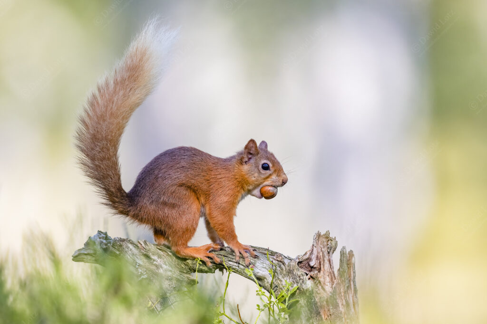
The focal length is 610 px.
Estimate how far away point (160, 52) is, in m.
0.770
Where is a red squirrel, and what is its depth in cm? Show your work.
Position in the image: (173, 168)
Edge pixels: (101, 81), (248, 263)
Size in pixels = √((248 − 101)² + (263 − 81)²) = 234 px
Physical size ≈ 29.6 cm
Distance = focal length × physical size ÷ size in pixels = 610 × 29.6 ÷ 234 = 77.2 cm
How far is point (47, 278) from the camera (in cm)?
42.3
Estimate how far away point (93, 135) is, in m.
0.738
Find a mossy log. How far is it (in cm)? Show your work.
Position in the image: (298, 271)
Edge pixels: (74, 252), (355, 287)
Size in pixels = √((355 − 74)² + (287 − 252)²) = 283 px
Physical size ≈ 31.4 cm
Distance = focal length × physical size ÷ size in pixels = 610 × 31.4 ÷ 283 = 67.7 cm
